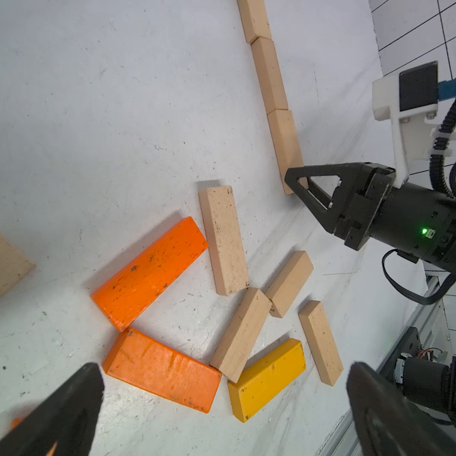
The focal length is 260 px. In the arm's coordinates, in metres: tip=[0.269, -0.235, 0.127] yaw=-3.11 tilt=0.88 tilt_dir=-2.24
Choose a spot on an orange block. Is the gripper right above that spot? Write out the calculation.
Orange block: at (126, 295)
Where the gripper would land: (128, 330)
Error right in the image ≈ -0.002 m
Error up in the image ≈ 0.021 m
Image right, in the arm's axes = (cos(yaw), sin(yaw)) = (cos(-3.11), sin(-3.11)) = (-1.000, -0.032)
Image up, in the arm's axes = (-sin(yaw), cos(yaw)) = (0.032, -1.000)
Move = error right × image right + error up × image up = -0.002 × (-1.000, -0.032) + 0.021 × (0.032, -1.000) = (0.003, -0.021) m
Target = tip + move = (0.269, -0.235) + (0.003, -0.021) = (0.272, -0.256) m
Distance to move = √(0.003² + (-0.021)²) = 0.021 m
Lined up (within 0.02 m)? 0.021 ≥ 0.02, so no
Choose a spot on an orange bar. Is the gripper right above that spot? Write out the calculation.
Orange bar: at (141, 361)
Where the gripper would land: (128, 330)
Error right in the image ≈ 0.010 m
Error up in the image ≈ -0.020 m
Image right, in the arm's axes = (cos(yaw), sin(yaw)) = (cos(-3.11), sin(-3.11)) = (-1.000, -0.032)
Image up, in the arm's axes = (-sin(yaw), cos(yaw)) = (0.032, -1.000)
Move = error right × image right + error up × image up = 0.010 × (-1.000, -0.032) + (-0.020) × (0.032, -1.000) = (-0.011, 0.020) m
Target = tip + move = (0.269, -0.235) + (-0.011, 0.020) = (0.258, -0.215) m
Distance to move = √((-0.011)² + 0.020²) = 0.023 m
Lined up (within 0.02 m)? 0.023 ≥ 0.02, so no
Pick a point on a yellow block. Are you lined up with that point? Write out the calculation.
Yellow block: at (268, 377)
Where the gripper would land: (128, 330)
Error right in the image ≈ 0.131 m
Error up in the image ≈ -0.055 m
Image right, in the arm's axes = (cos(yaw), sin(yaw)) = (cos(-3.11), sin(-3.11)) = (-1.000, -0.032)
Image up, in the arm's axes = (-sin(yaw), cos(yaw)) = (0.032, -1.000)
Move = error right × image right + error up × image up = 0.131 × (-1.000, -0.032) + (-0.055) × (0.032, -1.000) = (-0.133, 0.051) m
Target = tip + move = (0.269, -0.235) + (-0.133, 0.051) = (0.136, -0.184) m
Distance to move = √((-0.133)² + 0.051²) = 0.142 m
Lined up (within 0.02 m)? 0.142 ≥ 0.02, so no
